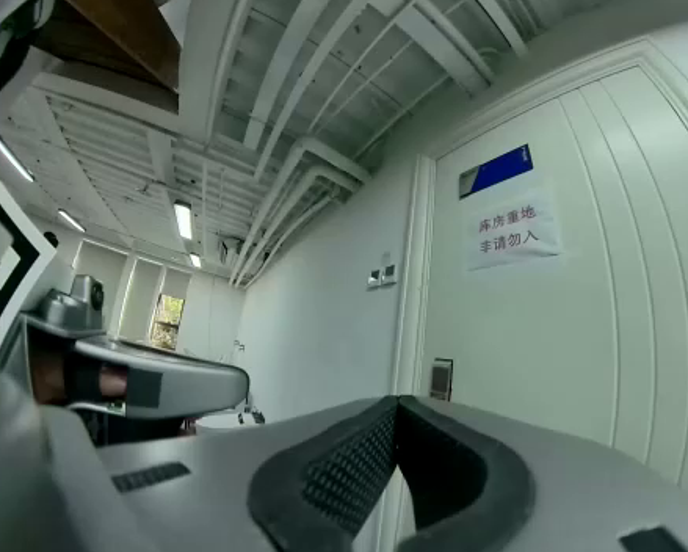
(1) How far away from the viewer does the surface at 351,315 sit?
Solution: Somewhere near 121.3 cm.
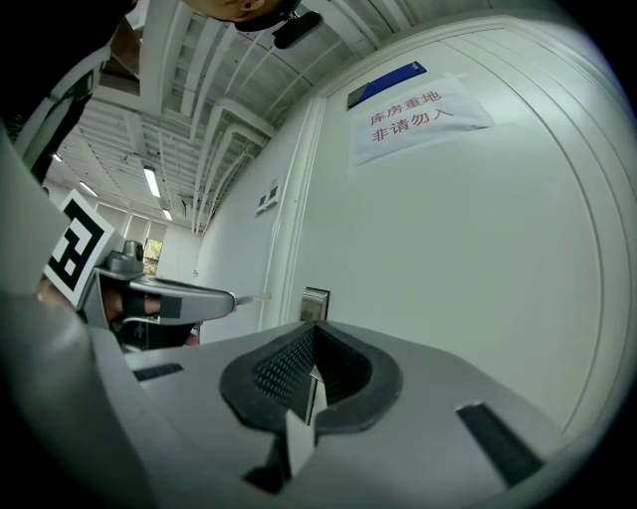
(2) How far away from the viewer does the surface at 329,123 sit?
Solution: Somewhere near 44.8 cm.
